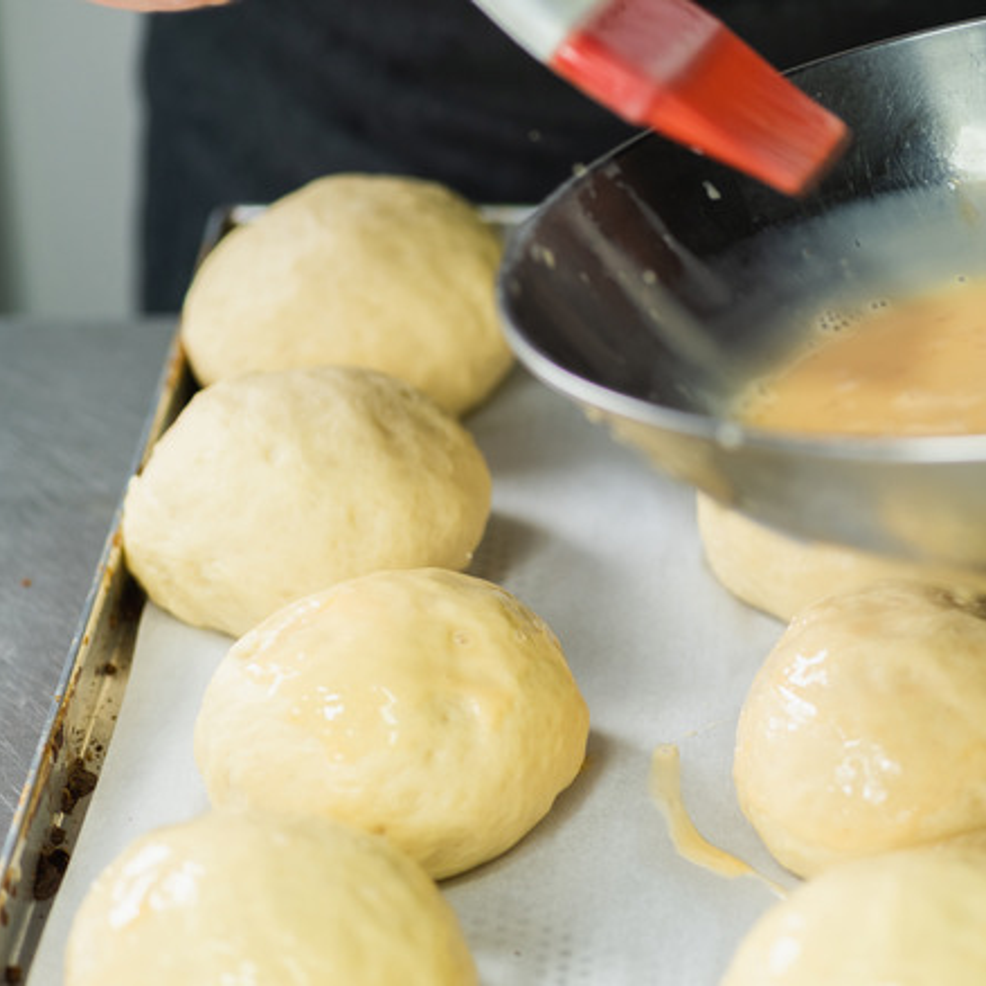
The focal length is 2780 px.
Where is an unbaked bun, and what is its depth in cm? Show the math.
Location: (397, 714)
Opposite edges: (203, 705), (586, 723)
Size in pixels = √((586 − 203)² + (723 − 705)²) = 383 px
True size ≈ 9.8 cm
Distance from the camera = focal length × true size / size in pixels = 2780 × 9.8 / 383 = 71.1 cm
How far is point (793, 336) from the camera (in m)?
0.718
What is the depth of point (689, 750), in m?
0.754
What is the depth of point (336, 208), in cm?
91.0
